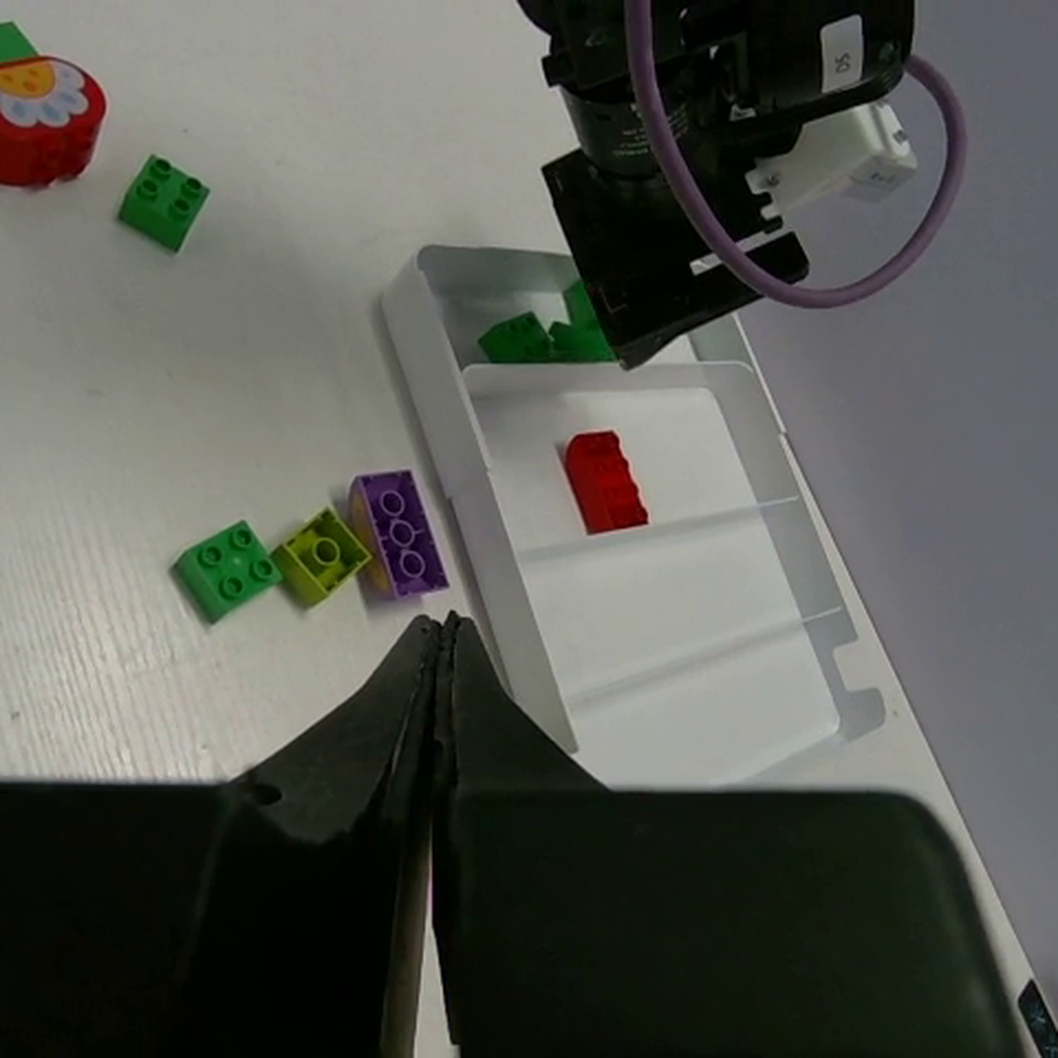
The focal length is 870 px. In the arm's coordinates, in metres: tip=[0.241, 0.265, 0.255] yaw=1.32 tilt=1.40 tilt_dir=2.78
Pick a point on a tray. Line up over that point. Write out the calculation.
Tray: at (514, 596)
Where the gripper would land: (121, 825)
Error right in the picture ≈ 0.160 m
Error up in the picture ≈ 0.124 m
Picture right, in the arm's axes = (cos(yaw), sin(yaw)) = (cos(1.32), sin(1.32)) = (0.248, 0.969)
Picture up, in the arm's axes = (-sin(yaw), cos(yaw)) = (-0.969, 0.248)
Move = error right × picture right + error up × picture up = 0.160 × (0.248, 0.969) + 0.124 × (-0.969, 0.248) = (-0.080, 0.186) m
New position = tip + move = (0.241, 0.265) + (-0.080, 0.186) = (0.161, 0.451) m
Length of the move = √((-0.080)² + 0.186²) = 0.202 m
Lined up before moving (within 0.02 m)? 0.202 ≥ 0.02, so no
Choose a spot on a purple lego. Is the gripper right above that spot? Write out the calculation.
Purple lego: at (395, 532)
Where the gripper would land: (121, 825)
Error right in the picture ≈ 0.098 m
Error up in the picture ≈ 0.148 m
Picture right, in the arm's axes = (cos(yaw), sin(yaw)) = (cos(1.32), sin(1.32)) = (0.248, 0.969)
Picture up, in the arm's axes = (-sin(yaw), cos(yaw)) = (-0.969, 0.248)
Move = error right × picture right + error up × picture up = 0.098 × (0.248, 0.969) + 0.148 × (-0.969, 0.248) = (-0.119, 0.132) m
New position = tip + move = (0.241, 0.265) + (-0.119, 0.132) = (0.122, 0.397) m
Length of the move = √((-0.119)² + 0.132²) = 0.178 m
Lined up (within 0.02 m)? 0.178 ≥ 0.02, so no
